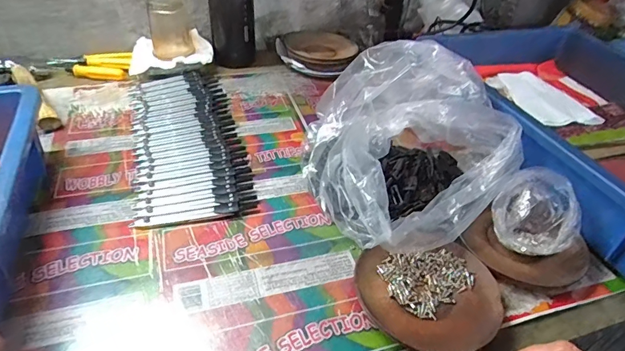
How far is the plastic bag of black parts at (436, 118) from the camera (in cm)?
43.5
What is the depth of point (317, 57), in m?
0.653
